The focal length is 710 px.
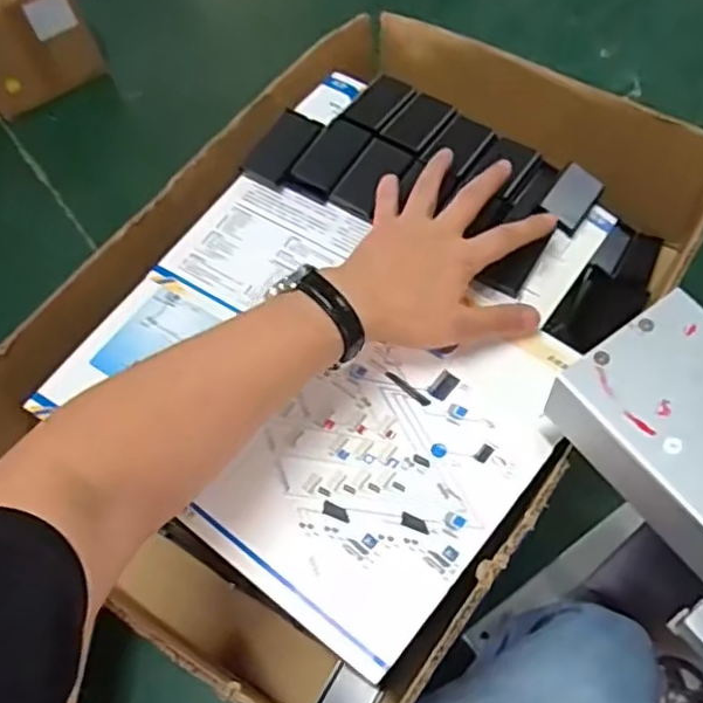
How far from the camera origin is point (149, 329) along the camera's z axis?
0.584 m

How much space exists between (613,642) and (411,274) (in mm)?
323

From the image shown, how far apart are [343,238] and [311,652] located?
1.128ft

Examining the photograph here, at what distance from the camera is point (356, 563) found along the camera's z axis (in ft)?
1.536

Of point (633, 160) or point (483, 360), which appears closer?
point (483, 360)

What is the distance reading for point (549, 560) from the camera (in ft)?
3.560

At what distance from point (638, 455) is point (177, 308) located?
379mm

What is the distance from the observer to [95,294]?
61.3 cm

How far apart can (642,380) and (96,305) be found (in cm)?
43.7

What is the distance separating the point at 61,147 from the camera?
188.5 cm

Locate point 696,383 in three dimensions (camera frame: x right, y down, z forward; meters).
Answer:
(0.205, 0.019, 0.407)

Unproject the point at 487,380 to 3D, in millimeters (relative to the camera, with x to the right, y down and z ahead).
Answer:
(104, 23, 533)

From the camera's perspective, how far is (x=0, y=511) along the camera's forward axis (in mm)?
306

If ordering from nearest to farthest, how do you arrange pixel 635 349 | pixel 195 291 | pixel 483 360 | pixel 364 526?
pixel 635 349 < pixel 364 526 < pixel 483 360 < pixel 195 291

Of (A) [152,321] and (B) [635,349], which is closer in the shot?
(B) [635,349]

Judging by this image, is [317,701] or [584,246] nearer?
[317,701]

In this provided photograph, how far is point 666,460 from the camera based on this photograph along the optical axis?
38.7 centimetres

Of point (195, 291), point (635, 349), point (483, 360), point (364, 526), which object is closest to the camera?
point (635, 349)

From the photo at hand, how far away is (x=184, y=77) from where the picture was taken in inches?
85.87

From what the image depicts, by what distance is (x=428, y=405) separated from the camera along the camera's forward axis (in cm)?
52.9

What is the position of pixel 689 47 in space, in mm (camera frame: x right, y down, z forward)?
(841, -747, 1779)

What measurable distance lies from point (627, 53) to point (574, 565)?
1363 mm

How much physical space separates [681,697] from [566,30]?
167.7 cm
